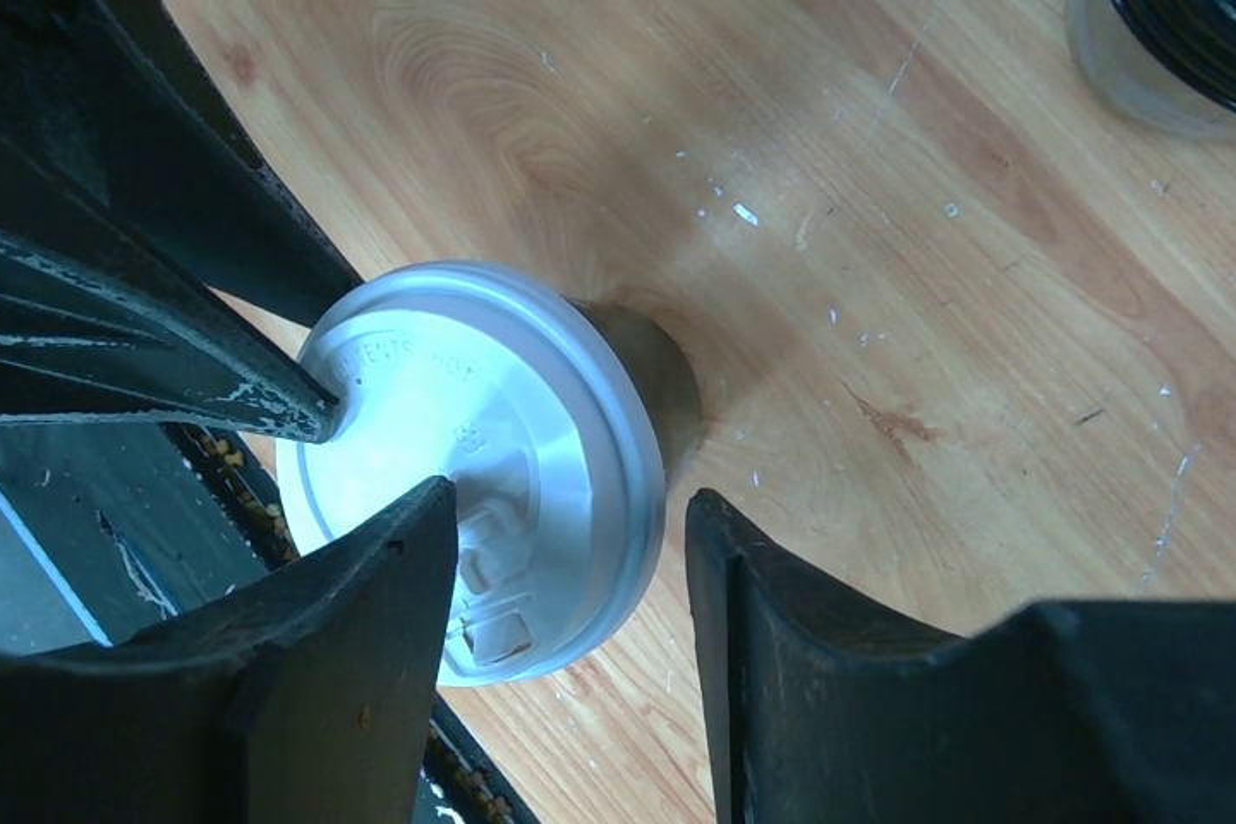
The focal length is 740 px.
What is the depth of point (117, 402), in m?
0.140
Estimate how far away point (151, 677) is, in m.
0.048
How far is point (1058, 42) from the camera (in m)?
0.178
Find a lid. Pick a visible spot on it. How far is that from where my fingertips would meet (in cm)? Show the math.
Where the fingertips would meet: at (570, 497), depth ≈ 14.9 cm
Lid: at (478, 381), depth ≈ 13.7 cm
Ahead = object depth - fingertip depth = 13.7 - 14.9 = -1.2 cm
Right of the fingertips ≈ -1.7 cm
Down from the fingertips ≈ -2.3 cm
Total distance = √(ahead² + right² + down²) = √((-1.2)² + (-1.7)² + (-2.3)²) = 3.1 cm
